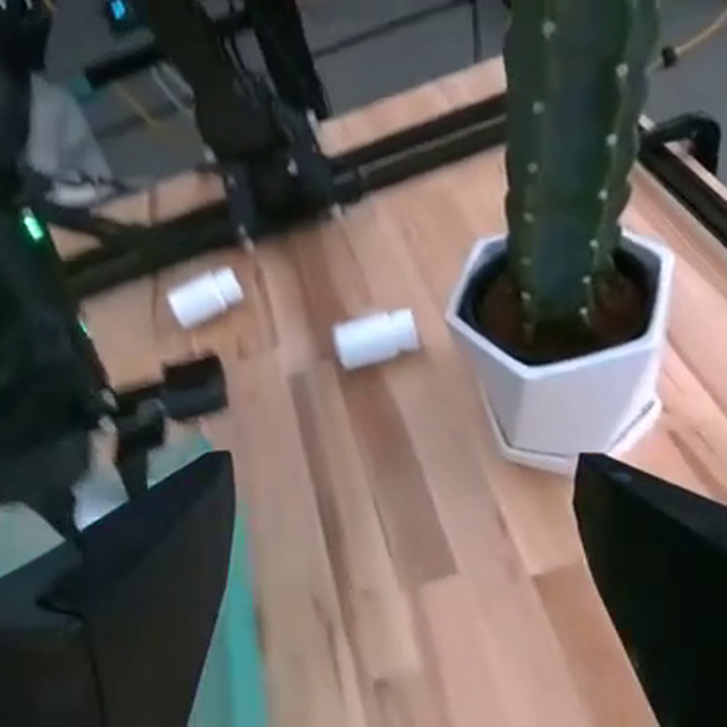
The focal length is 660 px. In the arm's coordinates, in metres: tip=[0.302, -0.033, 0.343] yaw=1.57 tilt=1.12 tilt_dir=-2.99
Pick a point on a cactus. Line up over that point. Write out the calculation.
Cactus: at (580, 41)
Going straight down, the gripper lands: below the image
Offset right in the image ≈ 0.076 m
Offset up in the image ≈ 0.223 m
Image right, in the arm's axes = (cos(yaw), sin(yaw)) = (cos(1.57), sin(1.57)) = (0.001, 1.000)
Image up, in the arm's axes = (-sin(yaw), cos(yaw)) = (-1.000, 0.001)
Move = offset right · image right + offset up · image up = 0.076 · (0.001, 1.000) + 0.223 · (-1.000, 0.001) = (-0.223, 0.076) m
Target = tip + move = (0.302, -0.033) + (-0.223, 0.076) = (0.079, 0.043) m
Length of the move = √((-0.223)² + 0.076²) = 0.236 m
Lined up before the move (within 0.02 m)? 0.236 ≥ 0.02, so no
